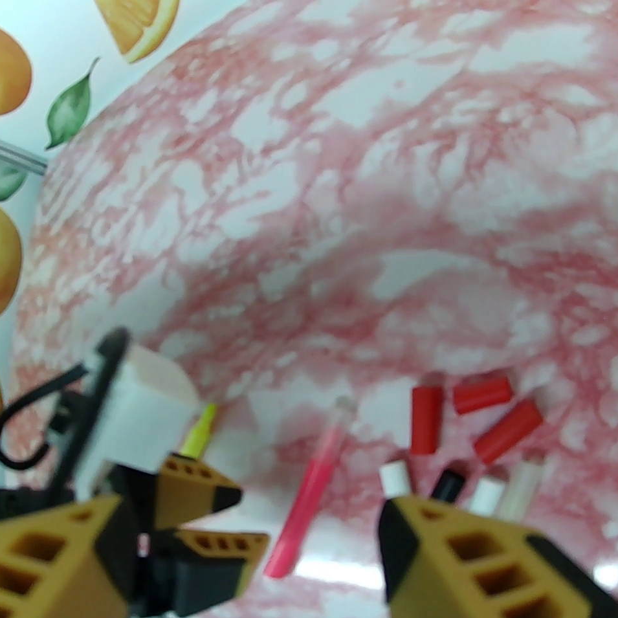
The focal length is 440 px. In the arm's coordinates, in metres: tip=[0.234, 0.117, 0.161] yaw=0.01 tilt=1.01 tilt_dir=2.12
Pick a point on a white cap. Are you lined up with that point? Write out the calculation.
White cap: at (395, 481)
Where the gripper would land if it went straight down: (444, 477)
Offset right in the image ~ -0.028 m
Offset up in the image ~ -0.001 m
Image right, in the arm's axes = (cos(yaw), sin(yaw)) = (cos(0.01), sin(0.01)) = (1.000, 0.010)
Image up, in the arm's axes = (-sin(yaw), cos(yaw)) = (-0.010, 1.000)
Move = offset right * image right + offset up * image up = -0.028 * (1.000, 0.010) + (-0.001) * (-0.010, 1.000) = (-0.028, -0.001) m
Goal = tip + move = (0.234, 0.117) + (-0.028, -0.001) = (0.206, 0.116) m
Length of the move = sqrt((-0.028)**2 + (-0.001)**2) = 0.028 m
Lined up (within 0.02 m)? 0.028 >= 0.02, so no
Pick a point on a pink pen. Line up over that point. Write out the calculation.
Pink pen: at (283, 558)
Where the gripper would land if it went straight down: (444, 477)
Offset right in the image ~ -0.108 m
Offset up in the image ~ -0.053 m
Image right, in the arm's axes = (cos(yaw), sin(yaw)) = (cos(0.01), sin(0.01)) = (1.000, 0.010)
Image up, in the arm's axes = (-sin(yaw), cos(yaw)) = (-0.010, 1.000)
Move = offset right * image right + offset up * image up = -0.108 * (1.000, 0.010) + (-0.053) * (-0.010, 1.000) = (-0.107, -0.054) m
Goal = tip + move = (0.234, 0.117) + (-0.107, -0.054) = (0.127, 0.063) m
Length of the move = sqrt((-0.107)**2 + (-0.054)**2) = 0.120 m
Lined up before moving (within 0.02 m)? 0.120 >= 0.02, so no
